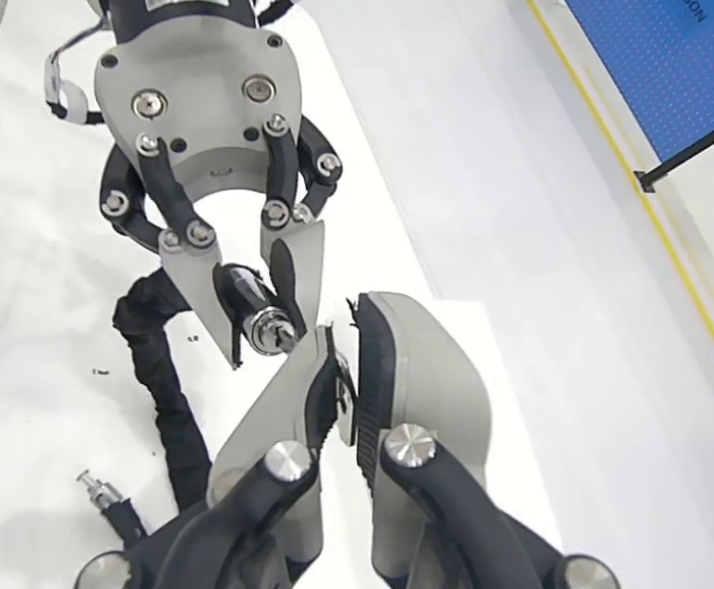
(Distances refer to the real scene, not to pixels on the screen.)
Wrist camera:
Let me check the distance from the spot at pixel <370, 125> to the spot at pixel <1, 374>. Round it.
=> It comes to 1.6 metres.
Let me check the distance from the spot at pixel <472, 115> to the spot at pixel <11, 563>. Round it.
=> It comes to 2.2 metres.
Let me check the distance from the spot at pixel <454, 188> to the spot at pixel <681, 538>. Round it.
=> It comes to 1.5 metres.
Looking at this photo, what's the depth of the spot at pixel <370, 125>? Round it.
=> 1.7 metres.
